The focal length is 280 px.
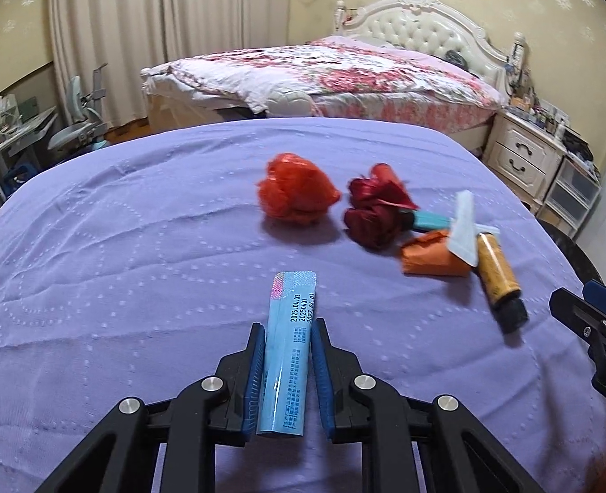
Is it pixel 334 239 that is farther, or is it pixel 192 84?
pixel 192 84

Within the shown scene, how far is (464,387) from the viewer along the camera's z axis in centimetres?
11.5

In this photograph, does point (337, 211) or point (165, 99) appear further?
point (165, 99)

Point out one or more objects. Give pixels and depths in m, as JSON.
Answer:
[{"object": "orange-red crumpled wad", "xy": [297, 194], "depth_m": 0.180}, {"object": "purple tablecloth", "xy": [105, 254], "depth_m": 0.172}, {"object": "dark red crumpled wad", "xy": [378, 207], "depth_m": 0.178}, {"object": "light blue tube", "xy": [287, 352], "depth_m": 0.108}, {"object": "orange packet", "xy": [431, 259], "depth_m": 0.166}, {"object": "amber bottle", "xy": [501, 283], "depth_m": 0.146}]

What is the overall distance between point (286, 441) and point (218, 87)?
2.603 ft

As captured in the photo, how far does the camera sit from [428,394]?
115 mm

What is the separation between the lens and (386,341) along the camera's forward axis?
0.14 m

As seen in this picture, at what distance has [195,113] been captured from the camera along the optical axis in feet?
2.94

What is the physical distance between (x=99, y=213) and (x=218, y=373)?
22.1 centimetres

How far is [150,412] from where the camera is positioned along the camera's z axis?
62 millimetres

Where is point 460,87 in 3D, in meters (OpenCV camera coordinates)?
(0.799, -0.807, 1.042)

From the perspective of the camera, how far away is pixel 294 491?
82 mm

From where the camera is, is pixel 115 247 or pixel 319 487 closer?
pixel 319 487

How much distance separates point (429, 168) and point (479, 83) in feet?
5.42

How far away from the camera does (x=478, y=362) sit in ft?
0.41

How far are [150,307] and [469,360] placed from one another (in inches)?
7.50

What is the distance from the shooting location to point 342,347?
134 millimetres

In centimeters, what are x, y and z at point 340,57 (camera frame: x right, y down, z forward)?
(22.1, -105.4, 126.2)
